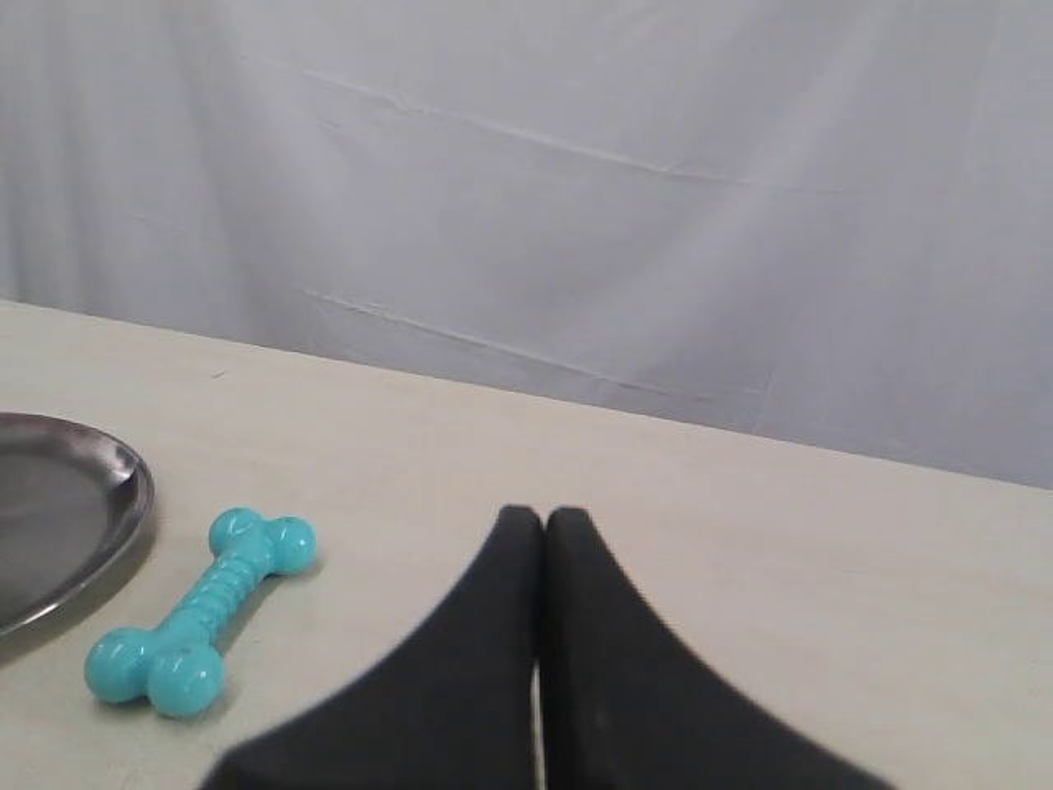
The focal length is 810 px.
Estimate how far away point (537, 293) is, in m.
1.079
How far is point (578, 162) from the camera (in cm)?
101.2
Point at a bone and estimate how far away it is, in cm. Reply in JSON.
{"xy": [170, 665], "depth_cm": 34.9}
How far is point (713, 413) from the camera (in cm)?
109.9
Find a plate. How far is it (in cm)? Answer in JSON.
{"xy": [74, 484], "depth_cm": 51.1}
